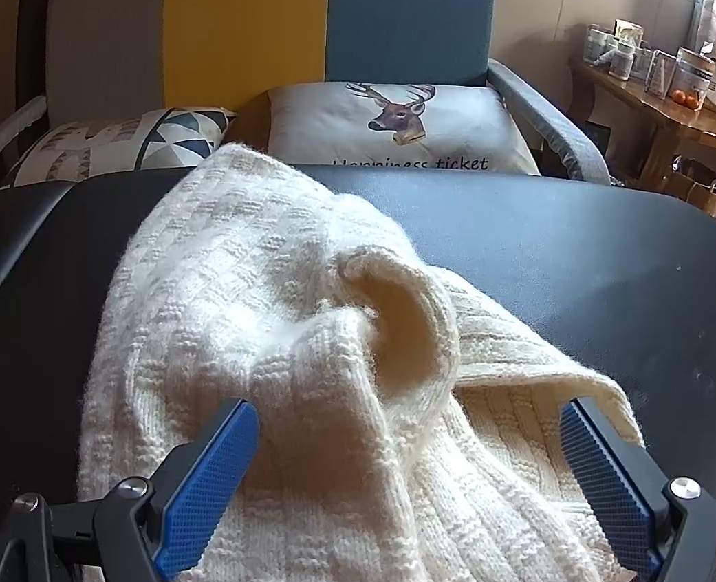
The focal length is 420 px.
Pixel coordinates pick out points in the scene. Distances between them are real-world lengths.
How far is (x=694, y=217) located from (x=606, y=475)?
1.844 feet

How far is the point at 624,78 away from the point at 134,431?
4.280ft

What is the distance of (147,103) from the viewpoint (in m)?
0.841

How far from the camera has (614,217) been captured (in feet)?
1.369

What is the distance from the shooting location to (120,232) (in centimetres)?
36.6

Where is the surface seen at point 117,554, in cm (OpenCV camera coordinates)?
(-4.3, 4.5, 5.5)

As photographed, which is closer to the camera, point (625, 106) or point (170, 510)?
point (170, 510)

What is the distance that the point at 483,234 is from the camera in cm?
37.9

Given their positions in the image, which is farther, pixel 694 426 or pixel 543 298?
pixel 543 298

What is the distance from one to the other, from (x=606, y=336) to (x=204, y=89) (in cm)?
91.9

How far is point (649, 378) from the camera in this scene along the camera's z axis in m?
0.260

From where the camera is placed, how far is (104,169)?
25.66 inches

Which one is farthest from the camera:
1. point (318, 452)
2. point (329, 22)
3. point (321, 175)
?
point (329, 22)

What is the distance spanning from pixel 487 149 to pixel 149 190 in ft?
1.896

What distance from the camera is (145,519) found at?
6.9 cm

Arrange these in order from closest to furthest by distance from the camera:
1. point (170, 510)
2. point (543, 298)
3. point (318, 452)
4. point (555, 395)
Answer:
point (170, 510) → point (318, 452) → point (555, 395) → point (543, 298)

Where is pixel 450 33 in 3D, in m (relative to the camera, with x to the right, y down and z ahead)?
(0.194, -0.578, 0.808)

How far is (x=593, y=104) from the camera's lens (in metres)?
1.108

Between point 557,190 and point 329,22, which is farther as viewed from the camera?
point 329,22

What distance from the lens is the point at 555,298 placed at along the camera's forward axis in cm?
32.1

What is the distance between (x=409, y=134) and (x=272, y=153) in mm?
250

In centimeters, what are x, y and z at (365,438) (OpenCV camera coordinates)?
(0.2, 5.0, 13.9)

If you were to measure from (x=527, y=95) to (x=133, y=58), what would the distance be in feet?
2.896
